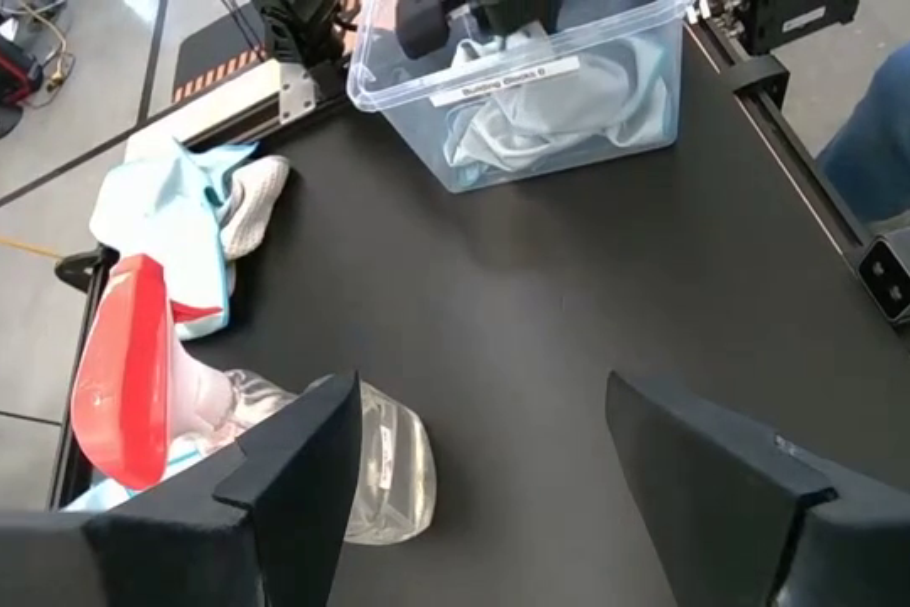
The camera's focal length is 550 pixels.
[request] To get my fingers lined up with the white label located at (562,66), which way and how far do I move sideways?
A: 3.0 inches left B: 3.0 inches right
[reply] B
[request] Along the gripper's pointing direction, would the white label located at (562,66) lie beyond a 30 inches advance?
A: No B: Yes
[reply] A
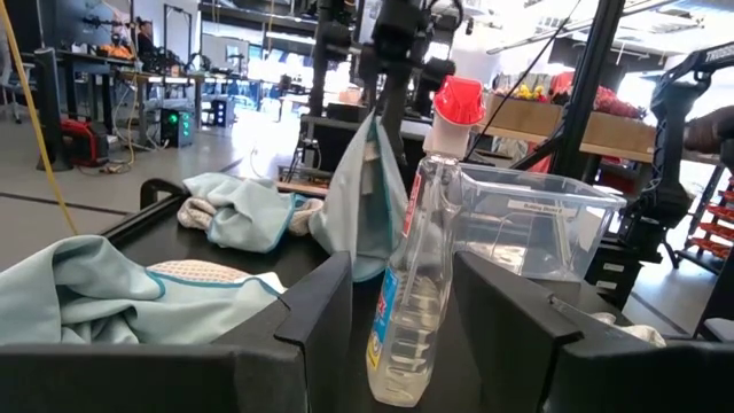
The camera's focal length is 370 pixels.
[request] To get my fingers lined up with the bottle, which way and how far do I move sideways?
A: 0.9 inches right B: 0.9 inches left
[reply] A
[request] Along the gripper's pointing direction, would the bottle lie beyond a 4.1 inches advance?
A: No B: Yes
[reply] B
